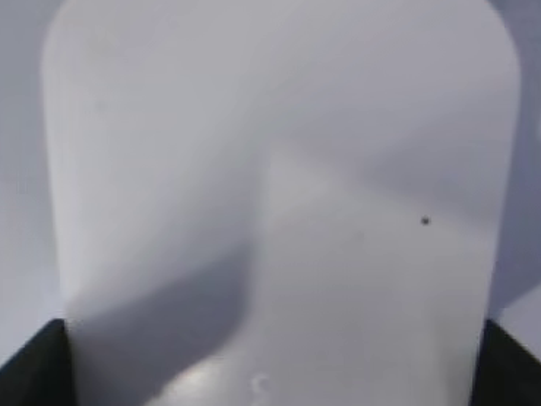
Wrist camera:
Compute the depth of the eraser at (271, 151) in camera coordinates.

Along the camera's viewing axis, the eraser at (271, 151) is 10.0 centimeters out.

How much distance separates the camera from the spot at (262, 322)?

In this image, the depth of the spot at (262, 322) is roughly 10.8 centimeters.

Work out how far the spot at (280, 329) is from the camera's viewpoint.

The distance from the camera to the spot at (280, 329) is 10.8 centimeters.

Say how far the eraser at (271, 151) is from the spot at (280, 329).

The vector from the eraser at (271, 151) to the spot at (280, 329) has a length of 2.8 centimeters.

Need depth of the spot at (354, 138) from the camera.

The camera depth at the spot at (354, 138) is 9.8 centimeters.

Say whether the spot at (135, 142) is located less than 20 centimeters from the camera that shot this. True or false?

true

